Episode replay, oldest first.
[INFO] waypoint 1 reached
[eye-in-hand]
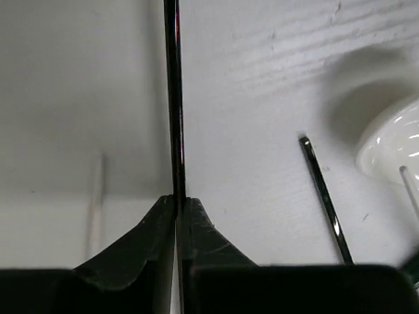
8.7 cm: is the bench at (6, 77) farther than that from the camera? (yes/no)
Yes
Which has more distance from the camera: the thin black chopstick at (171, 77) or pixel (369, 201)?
pixel (369, 201)
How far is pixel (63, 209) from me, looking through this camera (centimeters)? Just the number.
14.8
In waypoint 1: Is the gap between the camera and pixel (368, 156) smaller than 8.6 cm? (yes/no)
No
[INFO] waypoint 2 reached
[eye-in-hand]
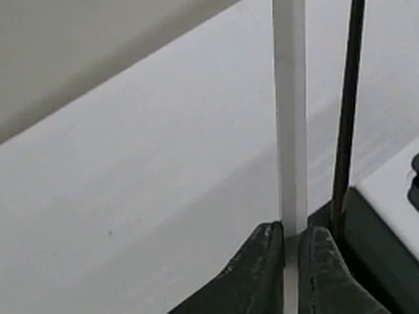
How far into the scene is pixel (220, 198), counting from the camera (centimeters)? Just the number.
37.2
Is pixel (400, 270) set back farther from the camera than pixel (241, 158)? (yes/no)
No
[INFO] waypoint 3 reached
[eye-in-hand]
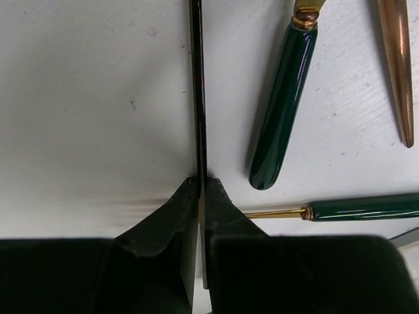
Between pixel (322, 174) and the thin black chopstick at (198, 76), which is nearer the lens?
thin black chopstick at (198, 76)
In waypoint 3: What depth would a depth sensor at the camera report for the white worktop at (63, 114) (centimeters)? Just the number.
10.9
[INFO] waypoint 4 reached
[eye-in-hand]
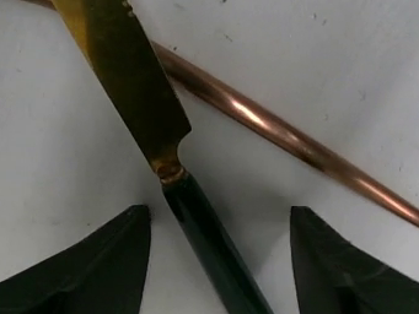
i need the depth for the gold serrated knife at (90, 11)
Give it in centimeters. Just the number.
11.4
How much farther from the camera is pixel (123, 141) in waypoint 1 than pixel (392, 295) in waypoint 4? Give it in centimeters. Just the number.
5.6
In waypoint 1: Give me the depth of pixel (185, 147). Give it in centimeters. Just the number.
13.8
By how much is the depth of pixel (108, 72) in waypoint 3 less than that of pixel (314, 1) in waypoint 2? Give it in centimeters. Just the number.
31.3
